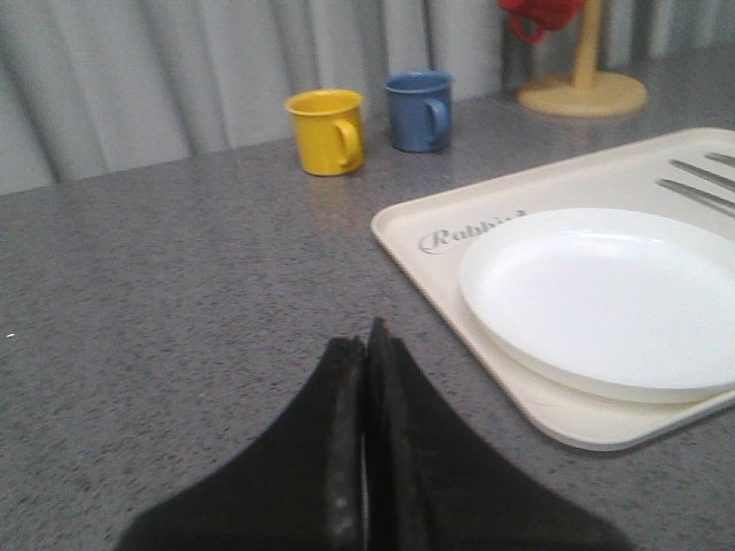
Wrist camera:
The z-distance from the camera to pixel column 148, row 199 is fifty-six centimetres.
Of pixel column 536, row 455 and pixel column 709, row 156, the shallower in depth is pixel column 536, row 455.
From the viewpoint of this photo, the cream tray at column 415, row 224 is forty-seven centimetres away.
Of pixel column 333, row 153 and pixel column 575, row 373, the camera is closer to pixel column 575, row 373.
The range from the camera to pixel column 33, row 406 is thirty-two centimetres.
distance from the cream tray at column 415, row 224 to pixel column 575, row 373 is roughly twenty-one centimetres
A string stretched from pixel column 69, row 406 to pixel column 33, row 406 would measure two centimetres.
